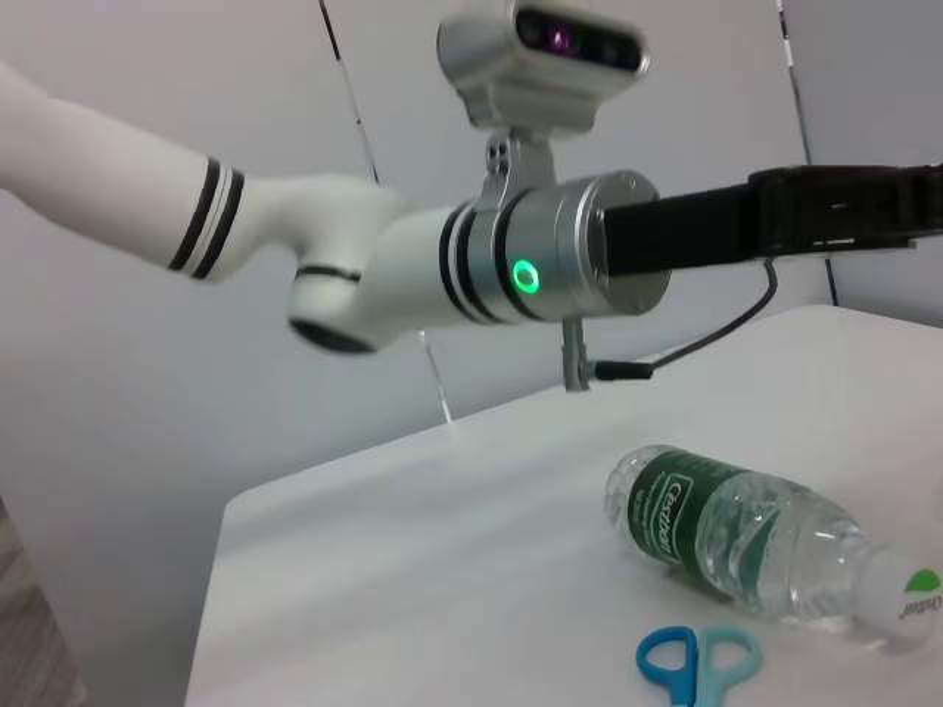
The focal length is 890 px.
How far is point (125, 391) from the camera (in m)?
0.783
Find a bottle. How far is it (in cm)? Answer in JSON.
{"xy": [766, 538], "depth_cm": 39.2}
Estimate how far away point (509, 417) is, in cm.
79.9
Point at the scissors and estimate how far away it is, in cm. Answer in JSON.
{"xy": [693, 665], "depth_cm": 38.5}
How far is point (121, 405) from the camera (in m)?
0.785
